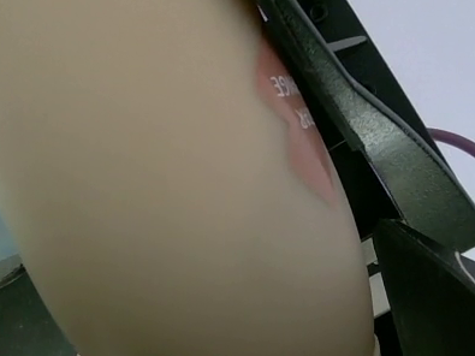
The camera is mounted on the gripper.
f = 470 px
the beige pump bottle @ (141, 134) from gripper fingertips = 79 mm
